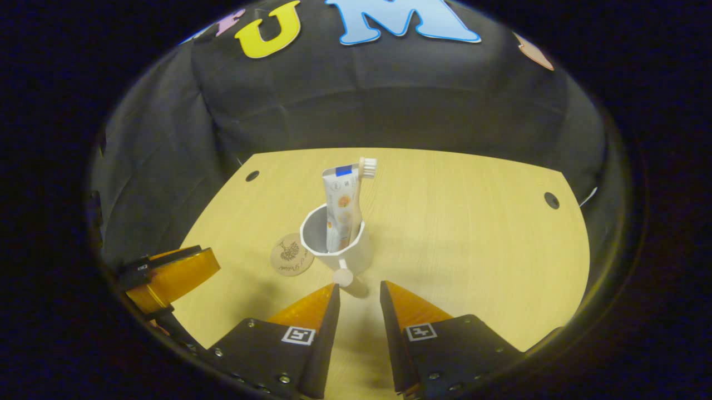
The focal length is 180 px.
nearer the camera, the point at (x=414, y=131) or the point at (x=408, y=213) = The point at (x=408, y=213)
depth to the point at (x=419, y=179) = 37.3cm
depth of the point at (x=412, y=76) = 31.6cm
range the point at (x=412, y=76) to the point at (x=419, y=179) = 30.1cm
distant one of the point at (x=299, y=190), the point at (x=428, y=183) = The point at (x=299, y=190)
